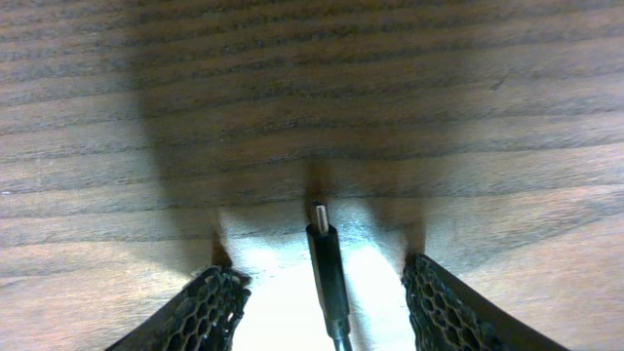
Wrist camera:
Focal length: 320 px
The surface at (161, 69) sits 6.9 cm from the camera.
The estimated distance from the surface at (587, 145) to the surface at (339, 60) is 6.7 cm.
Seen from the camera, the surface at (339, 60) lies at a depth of 6.9 cm.
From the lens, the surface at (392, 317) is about 10.6 cm away.
